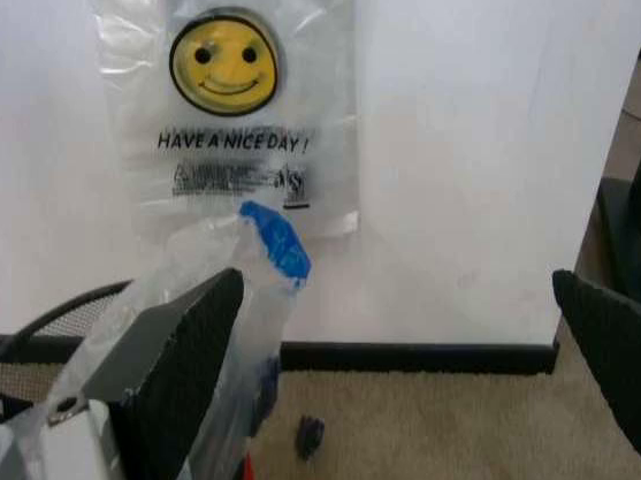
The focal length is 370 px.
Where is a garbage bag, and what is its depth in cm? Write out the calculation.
Location: (230, 122)
Opposite edges: (116, 117), (355, 117)
Apparent size = 355 − 116 = 239 px
Real size ≈ 30.5 cm
Depth = focal length × real size ÷ apparent size = 370 × 30.5 ÷ 239 = 47.2 cm
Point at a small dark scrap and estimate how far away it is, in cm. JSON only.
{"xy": [307, 434], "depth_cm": 60.6}
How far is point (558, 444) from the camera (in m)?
0.591
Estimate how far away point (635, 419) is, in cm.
8.6
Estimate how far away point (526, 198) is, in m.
0.528
